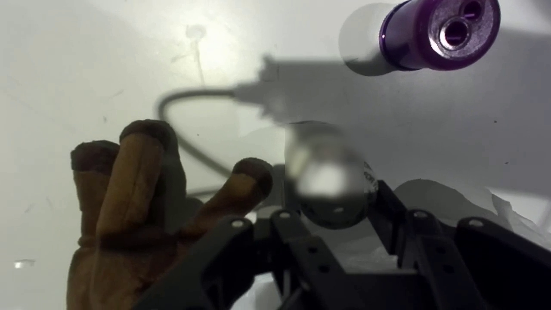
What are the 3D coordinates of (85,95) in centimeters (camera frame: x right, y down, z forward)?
(-13.3, -4.3, 22.0)

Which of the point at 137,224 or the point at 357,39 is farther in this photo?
the point at 357,39

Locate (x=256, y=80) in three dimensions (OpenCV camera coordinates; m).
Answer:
(-0.014, -0.054, 0.222)

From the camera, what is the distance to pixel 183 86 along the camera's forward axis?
22.1 centimetres

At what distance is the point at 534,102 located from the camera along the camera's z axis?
0.234 meters

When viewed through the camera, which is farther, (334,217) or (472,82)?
(472,82)

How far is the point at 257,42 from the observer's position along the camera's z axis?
0.215 meters

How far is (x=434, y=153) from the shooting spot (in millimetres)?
242

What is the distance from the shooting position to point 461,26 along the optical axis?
6.33 inches

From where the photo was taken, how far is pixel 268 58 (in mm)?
218

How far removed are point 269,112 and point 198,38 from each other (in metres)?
0.069

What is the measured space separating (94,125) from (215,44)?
10.5 centimetres

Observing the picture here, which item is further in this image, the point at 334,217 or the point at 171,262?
the point at 171,262

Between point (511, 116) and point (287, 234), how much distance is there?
8.62 inches

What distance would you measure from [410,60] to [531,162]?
0.489 feet

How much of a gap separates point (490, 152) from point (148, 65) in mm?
260

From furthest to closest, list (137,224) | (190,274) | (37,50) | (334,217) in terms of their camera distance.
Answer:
1. (37,50)
2. (137,224)
3. (334,217)
4. (190,274)

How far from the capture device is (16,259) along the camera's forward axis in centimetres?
25.1

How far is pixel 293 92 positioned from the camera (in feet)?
0.738

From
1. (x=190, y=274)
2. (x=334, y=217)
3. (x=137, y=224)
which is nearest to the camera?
(x=190, y=274)

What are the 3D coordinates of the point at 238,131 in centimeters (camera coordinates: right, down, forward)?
(-2.8, -1.9, 23.1)

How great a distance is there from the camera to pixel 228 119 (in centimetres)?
22.9

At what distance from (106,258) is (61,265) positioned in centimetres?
12.5
